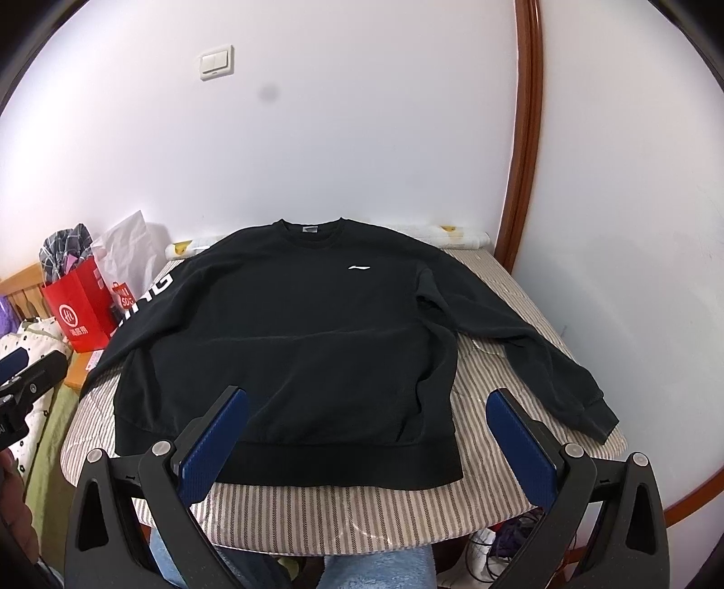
### what is distance of the point at (x=210, y=306) to the camera
(in centimetres)
~46.9 cm.

### Please tell me the depth of the point at (x=285, y=499) as seen from the camera. (in centimetres)
~22.3 cm.

### Can you tell how far the point at (x=249, y=165) is from the camera, in centimetres?
~57.4 cm.

### I need to know which is nearer the camera, the point at (x=582, y=212) or the point at (x=248, y=184).
The point at (x=582, y=212).

